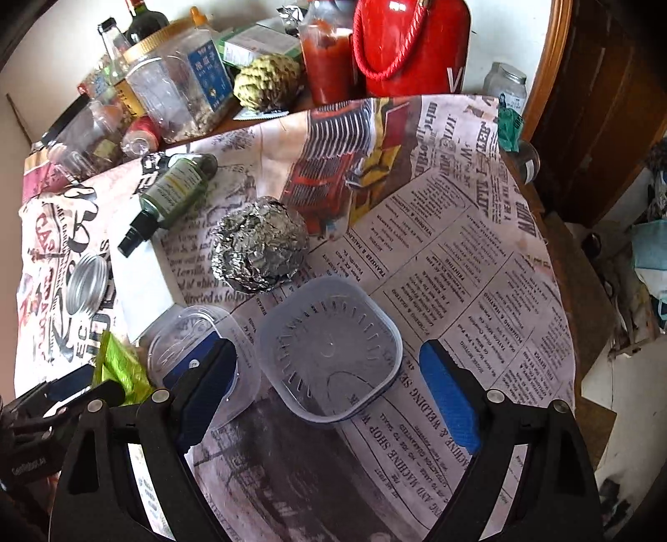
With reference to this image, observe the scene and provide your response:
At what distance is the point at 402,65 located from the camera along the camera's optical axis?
5.76 inches

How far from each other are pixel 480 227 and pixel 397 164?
0.271ft

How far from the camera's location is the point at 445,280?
0.479 ft

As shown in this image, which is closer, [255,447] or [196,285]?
[255,447]

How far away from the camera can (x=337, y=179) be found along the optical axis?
0.620 feet

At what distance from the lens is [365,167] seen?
0.19 metres

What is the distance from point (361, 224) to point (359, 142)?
0.291 feet

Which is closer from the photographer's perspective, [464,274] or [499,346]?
[499,346]

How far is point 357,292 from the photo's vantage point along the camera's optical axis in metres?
0.15

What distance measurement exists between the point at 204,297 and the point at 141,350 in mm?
60

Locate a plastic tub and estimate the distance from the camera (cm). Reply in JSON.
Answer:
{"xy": [329, 354], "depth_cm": 13.9}

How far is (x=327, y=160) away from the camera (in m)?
0.20

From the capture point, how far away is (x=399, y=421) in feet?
0.39

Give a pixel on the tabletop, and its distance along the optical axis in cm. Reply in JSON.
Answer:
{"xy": [479, 267], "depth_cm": 14.6}

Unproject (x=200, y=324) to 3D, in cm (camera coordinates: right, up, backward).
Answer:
(-8.2, -3.2, -15.2)

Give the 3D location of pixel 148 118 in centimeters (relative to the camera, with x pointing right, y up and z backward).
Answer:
(-22.8, 20.2, -22.4)

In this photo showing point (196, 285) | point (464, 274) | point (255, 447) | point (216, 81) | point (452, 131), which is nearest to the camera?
point (255, 447)

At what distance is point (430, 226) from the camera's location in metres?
0.16

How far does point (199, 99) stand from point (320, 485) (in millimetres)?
364
